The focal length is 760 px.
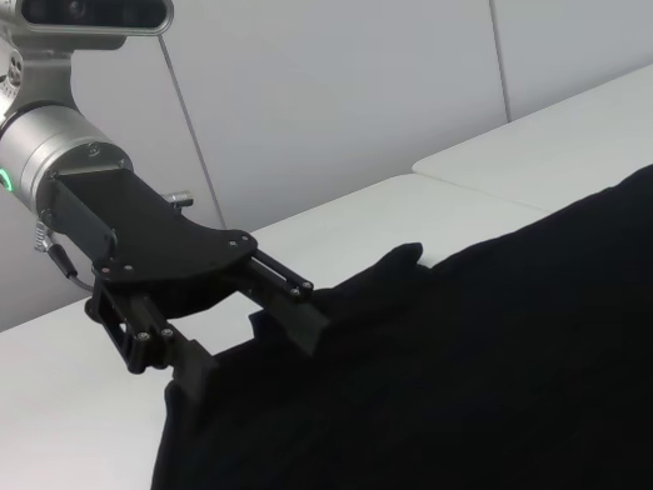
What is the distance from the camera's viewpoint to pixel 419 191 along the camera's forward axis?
0.81 metres

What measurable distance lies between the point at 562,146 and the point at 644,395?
0.47m

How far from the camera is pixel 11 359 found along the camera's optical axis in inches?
26.66

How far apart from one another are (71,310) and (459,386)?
44.5 cm

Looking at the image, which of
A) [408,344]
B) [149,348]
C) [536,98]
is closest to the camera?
[149,348]

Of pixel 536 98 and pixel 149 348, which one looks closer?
pixel 149 348

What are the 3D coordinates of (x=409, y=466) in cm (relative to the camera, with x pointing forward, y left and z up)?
(39.6, -4.3, -11.6)

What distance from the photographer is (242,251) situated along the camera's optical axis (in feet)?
1.24

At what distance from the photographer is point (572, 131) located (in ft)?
2.84

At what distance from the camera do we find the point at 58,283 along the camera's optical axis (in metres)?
0.83

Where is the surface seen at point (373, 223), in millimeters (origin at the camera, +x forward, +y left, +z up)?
(762, -47, 22)

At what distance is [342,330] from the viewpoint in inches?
21.22

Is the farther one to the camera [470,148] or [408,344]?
[470,148]

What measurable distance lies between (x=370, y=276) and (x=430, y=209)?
163 mm

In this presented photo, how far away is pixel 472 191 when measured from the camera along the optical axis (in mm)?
769

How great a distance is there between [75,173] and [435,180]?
1.634 ft

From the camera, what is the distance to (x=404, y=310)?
54.0 cm

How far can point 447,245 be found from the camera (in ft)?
2.17

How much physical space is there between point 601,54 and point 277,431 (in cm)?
78.6

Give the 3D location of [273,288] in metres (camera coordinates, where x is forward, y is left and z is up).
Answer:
(0.375, 0.026, -0.021)

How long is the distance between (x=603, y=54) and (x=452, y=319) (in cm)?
65.9

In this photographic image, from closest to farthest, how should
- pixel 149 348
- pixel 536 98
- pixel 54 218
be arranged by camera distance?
pixel 149 348 → pixel 54 218 → pixel 536 98

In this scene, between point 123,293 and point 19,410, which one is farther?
point 19,410
